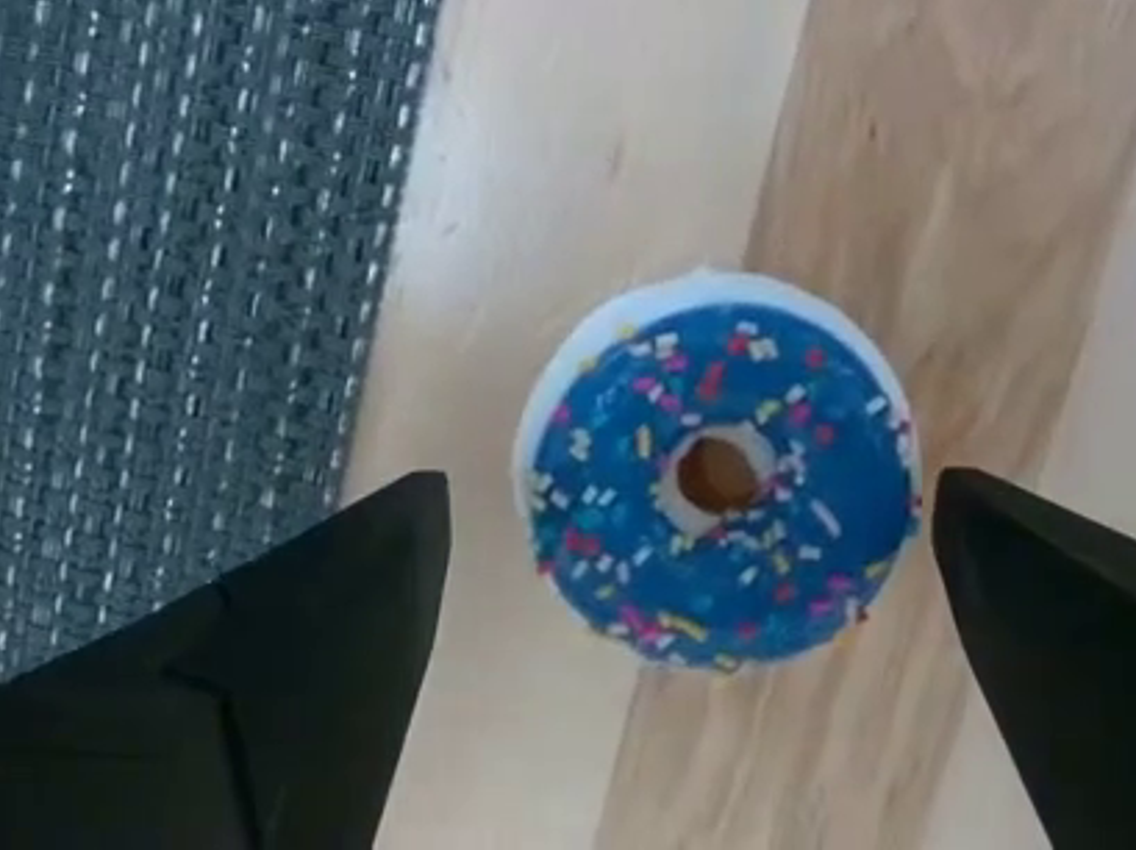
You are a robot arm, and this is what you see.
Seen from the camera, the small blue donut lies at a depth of 0.106 m.
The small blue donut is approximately 0.043 m in width.
